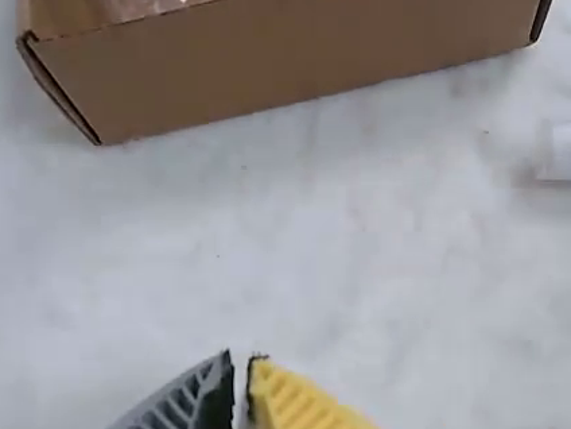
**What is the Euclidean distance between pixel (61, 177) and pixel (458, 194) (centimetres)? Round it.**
roughly 14 centimetres

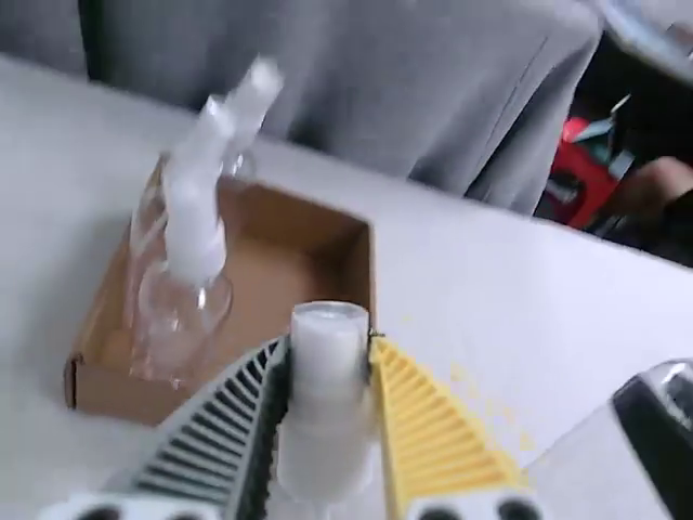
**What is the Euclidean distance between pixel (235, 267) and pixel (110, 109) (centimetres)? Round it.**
roughly 18 centimetres

